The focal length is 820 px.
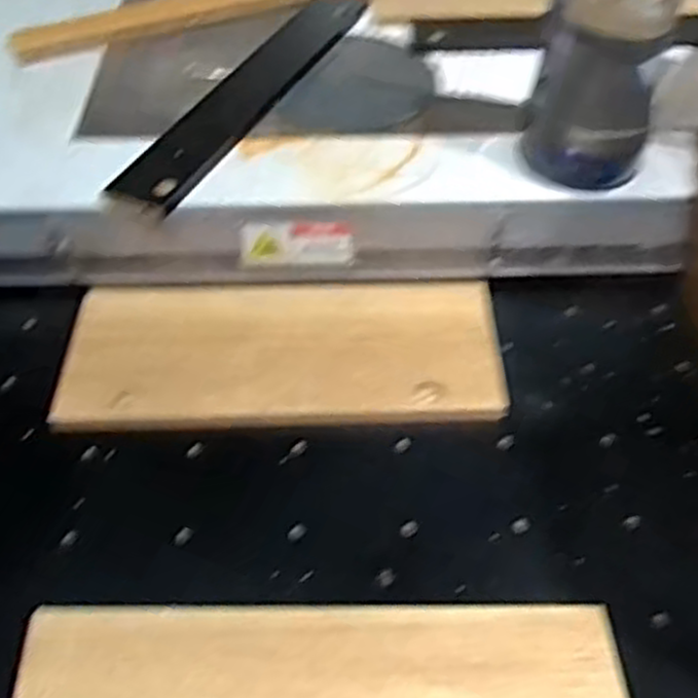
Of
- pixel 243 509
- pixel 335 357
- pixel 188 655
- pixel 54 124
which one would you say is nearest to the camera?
pixel 188 655

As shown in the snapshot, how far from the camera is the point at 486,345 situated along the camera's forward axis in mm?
711

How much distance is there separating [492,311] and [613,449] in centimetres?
16.8

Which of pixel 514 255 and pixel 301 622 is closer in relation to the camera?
pixel 301 622

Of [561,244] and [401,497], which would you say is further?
[561,244]

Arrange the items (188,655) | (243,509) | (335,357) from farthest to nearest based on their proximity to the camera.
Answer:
(335,357) → (243,509) → (188,655)

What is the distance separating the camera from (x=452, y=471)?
2.115 ft

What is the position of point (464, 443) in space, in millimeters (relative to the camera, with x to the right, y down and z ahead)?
(93, 76, 660)

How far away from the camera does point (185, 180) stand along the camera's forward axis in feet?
2.350

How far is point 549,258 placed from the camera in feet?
2.427

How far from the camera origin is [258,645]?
0.517 meters

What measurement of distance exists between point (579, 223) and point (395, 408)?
228 mm

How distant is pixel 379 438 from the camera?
66.7 centimetres

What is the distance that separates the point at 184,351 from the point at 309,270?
0.135 metres

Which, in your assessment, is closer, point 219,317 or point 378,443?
point 378,443

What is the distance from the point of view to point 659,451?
65.3 cm

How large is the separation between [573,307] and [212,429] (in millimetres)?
348

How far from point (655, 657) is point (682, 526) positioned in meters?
0.107

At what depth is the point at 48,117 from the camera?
0.857 m

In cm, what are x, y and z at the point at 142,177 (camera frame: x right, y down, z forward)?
(-17.9, -14.9, 71.8)

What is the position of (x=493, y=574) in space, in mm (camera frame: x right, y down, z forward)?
(103, 160, 583)

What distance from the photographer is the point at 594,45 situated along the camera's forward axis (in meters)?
0.608

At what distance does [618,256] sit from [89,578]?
50.9 cm
